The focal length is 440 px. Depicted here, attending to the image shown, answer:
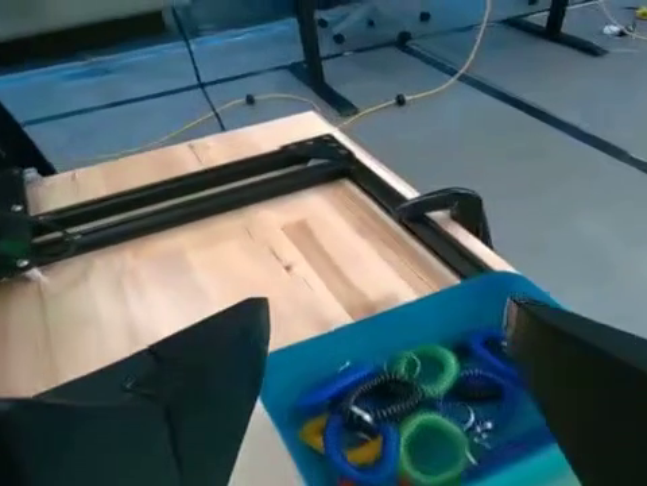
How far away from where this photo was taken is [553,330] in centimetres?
8.5

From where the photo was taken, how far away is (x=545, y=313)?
0.298 ft

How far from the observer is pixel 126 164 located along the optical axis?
61.7 centimetres

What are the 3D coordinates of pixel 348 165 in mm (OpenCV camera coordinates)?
(32, -96, 553)

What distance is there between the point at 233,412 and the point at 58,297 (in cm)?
44.3

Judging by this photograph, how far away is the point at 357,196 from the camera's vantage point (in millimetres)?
528

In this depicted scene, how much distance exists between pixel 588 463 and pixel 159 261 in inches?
18.02

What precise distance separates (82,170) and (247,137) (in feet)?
0.748

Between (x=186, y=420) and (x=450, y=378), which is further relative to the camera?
(x=450, y=378)

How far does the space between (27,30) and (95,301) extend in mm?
403

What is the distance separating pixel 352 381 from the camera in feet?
1.053

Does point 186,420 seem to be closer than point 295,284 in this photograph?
Yes

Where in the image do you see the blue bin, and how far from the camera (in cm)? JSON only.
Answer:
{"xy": [468, 327], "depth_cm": 35.5}

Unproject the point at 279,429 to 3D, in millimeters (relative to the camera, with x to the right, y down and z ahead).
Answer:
(-31, 134, 319)

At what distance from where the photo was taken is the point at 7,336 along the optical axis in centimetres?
42.2

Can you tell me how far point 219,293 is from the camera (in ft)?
1.438

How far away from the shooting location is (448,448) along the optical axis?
0.290 m

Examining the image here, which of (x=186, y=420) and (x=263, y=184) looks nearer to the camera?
(x=186, y=420)
